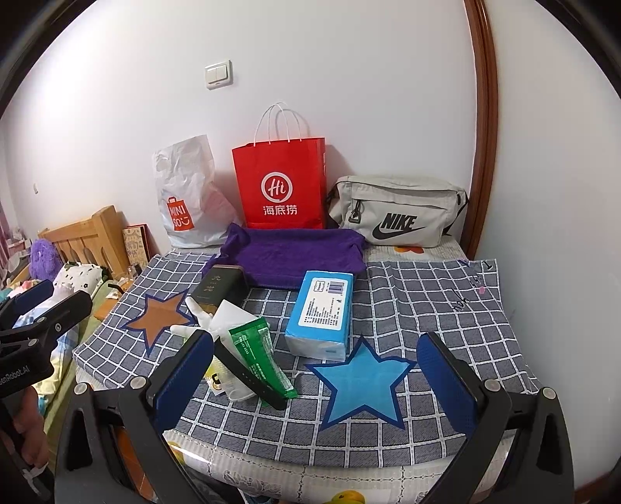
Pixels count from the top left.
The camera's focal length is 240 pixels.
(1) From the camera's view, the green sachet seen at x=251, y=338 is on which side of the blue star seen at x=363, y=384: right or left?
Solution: left
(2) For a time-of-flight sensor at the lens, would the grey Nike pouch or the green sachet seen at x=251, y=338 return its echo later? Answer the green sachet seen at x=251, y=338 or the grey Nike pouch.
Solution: the grey Nike pouch
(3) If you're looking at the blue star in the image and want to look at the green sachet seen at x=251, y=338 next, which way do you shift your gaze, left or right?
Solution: left
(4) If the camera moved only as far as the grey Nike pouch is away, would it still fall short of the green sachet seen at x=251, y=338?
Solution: no
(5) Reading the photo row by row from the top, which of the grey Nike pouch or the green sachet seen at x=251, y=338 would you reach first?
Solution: the grey Nike pouch
